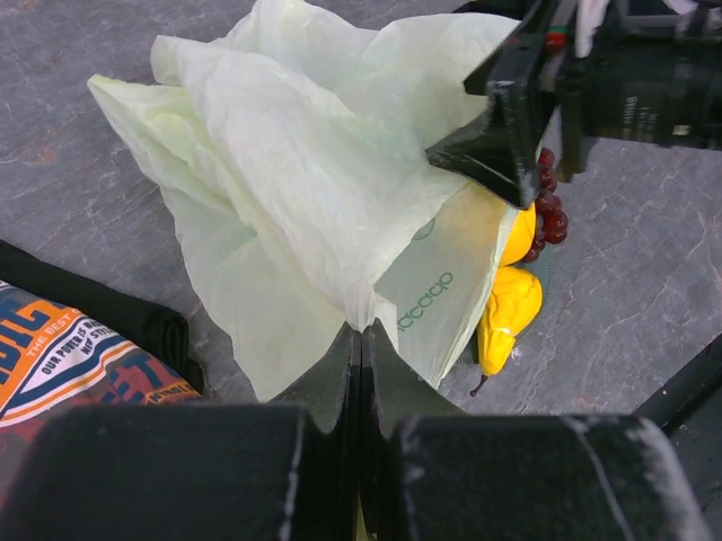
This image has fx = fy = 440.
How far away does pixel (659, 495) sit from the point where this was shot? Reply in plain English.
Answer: Maybe 3.0 centimeters.
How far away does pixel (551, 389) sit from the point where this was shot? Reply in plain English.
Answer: Maybe 39.5 centimeters.
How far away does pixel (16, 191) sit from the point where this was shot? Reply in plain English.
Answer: Maybe 33.6 centimeters.
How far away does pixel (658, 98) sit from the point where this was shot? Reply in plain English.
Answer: Maybe 19.3 centimeters.
